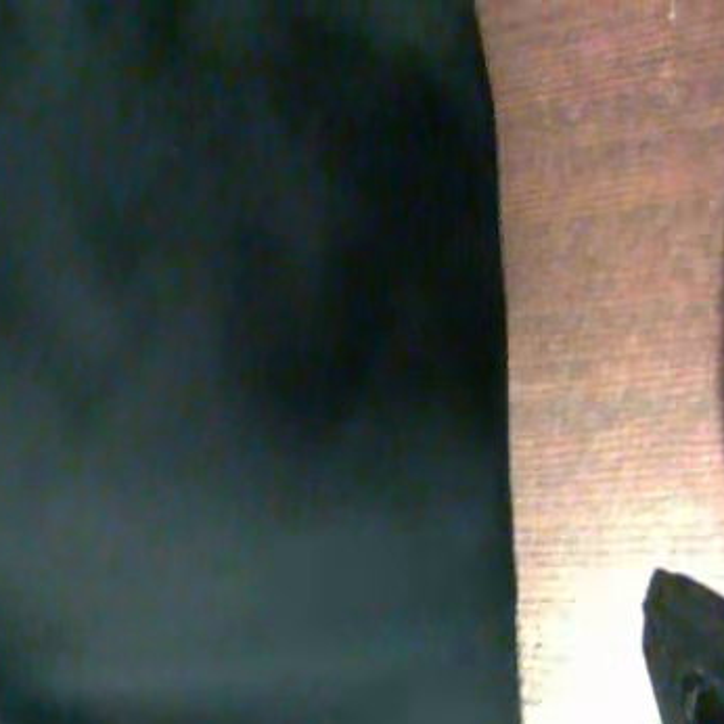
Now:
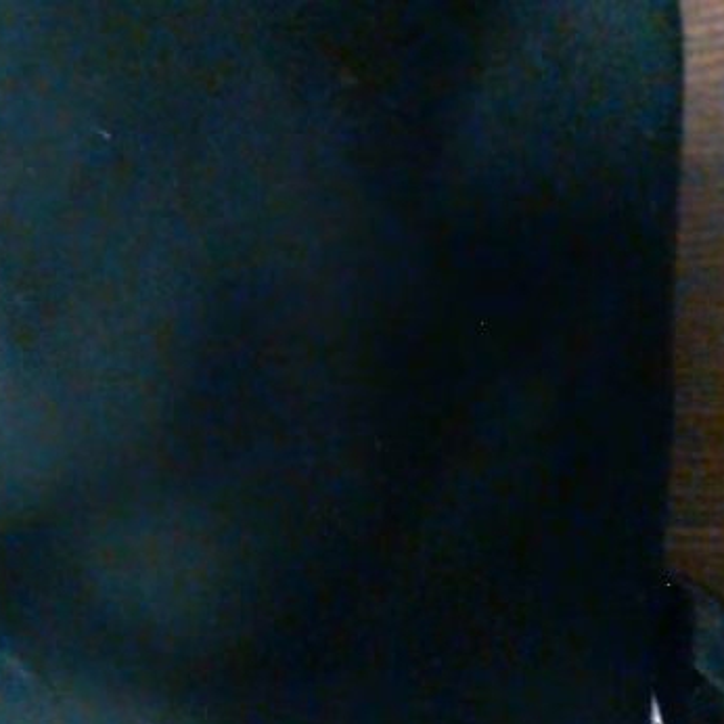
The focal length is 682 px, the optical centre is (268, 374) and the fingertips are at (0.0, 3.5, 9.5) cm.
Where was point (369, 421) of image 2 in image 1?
[328, 333]
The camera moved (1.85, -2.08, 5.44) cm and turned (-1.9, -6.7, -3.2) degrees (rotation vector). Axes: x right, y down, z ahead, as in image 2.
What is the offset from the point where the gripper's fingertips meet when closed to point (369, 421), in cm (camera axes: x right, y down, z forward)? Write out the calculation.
In image 1: (328, 333)
Lens distortion: small
With the camera's turn undone = (328, 333) rotated by (1.9, 6.7, 3.2) degrees = (413, 315)
Shift in y = 315 - 421 = -106 px
Pixels from centre = 315 - 374 = -59 px
Depth = (focal length * move down - pixels from centre * move ahead) / shift = (682 * (-2.08) - (-59) * 5.44) / (-106) = (-1418.56 - (-320.96)) / (-106) = -1097.6 / (-106) = 10.4 cm
Right of the camera = (x - centre x) * depth / focal length = (369 - 268) * 10.4 / 682 = 1.5 cm
Down from the camera = (y - centre y) * depth / focal length = (421 - 374) * 10.4 / 682 = 0.7 cm
From the fingertips = (right, down, depth) - fingertips = (1.5, 0.7, 10.4) - (0.0, 3.5, 9.5) = (1.5, -2.8, 0.9) cm
Would closing now pinch that exact spot? no
